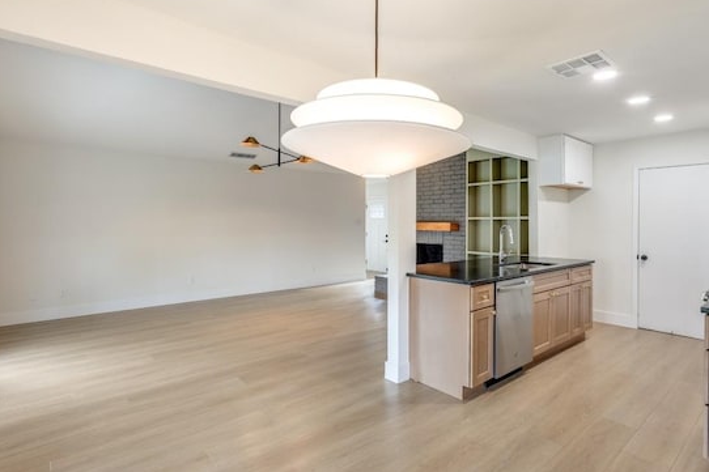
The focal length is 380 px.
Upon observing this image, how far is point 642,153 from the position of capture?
15.3 ft

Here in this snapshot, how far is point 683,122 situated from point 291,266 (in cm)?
678

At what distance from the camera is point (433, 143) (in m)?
1.23

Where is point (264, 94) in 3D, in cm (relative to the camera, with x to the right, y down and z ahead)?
(-58, -93, 251)

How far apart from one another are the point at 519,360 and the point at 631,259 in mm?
2755

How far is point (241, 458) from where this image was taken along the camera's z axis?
7.70 feet

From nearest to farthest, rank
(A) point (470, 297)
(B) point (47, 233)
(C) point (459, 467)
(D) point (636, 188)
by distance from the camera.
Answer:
(C) point (459, 467)
(A) point (470, 297)
(D) point (636, 188)
(B) point (47, 233)

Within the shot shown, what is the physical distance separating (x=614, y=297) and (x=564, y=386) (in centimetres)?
257

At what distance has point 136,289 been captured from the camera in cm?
639

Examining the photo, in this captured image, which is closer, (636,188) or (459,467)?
(459,467)

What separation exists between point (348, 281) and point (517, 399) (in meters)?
6.20

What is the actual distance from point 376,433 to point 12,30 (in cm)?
288

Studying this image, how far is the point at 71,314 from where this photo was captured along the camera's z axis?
5.85 m

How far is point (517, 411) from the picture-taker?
2794 millimetres

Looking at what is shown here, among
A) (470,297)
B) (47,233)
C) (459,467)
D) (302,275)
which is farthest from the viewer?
(302,275)

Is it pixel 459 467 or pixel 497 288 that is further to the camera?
pixel 497 288

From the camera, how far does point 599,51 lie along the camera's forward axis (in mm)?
2390

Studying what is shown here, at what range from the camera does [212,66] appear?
2.28m

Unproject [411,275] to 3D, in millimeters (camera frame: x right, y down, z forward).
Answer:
(514, 345, 3374)

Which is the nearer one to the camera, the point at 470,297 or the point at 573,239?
the point at 470,297

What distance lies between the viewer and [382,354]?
13.2 feet

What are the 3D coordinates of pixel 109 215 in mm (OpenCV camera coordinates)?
(-3785, -334, 6128)

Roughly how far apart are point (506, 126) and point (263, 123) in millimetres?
3536
